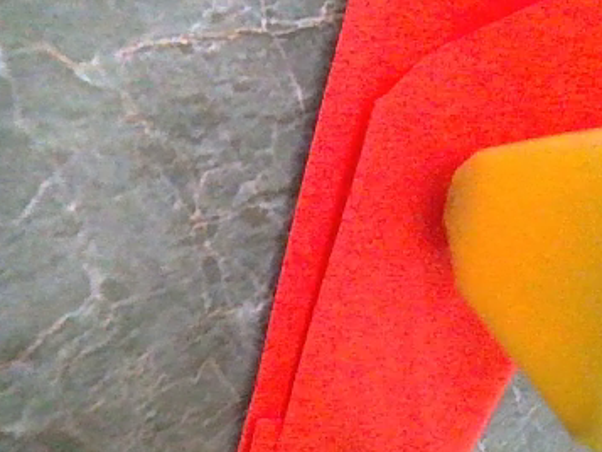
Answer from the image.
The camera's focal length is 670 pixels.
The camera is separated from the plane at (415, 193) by 88 mm.
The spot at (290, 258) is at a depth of 82 mm.
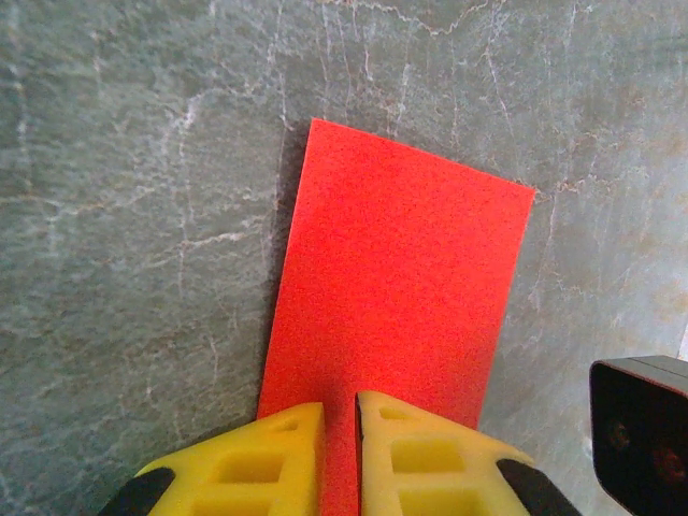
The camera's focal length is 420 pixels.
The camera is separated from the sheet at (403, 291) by 97 mm.
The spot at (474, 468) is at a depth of 61 mm.
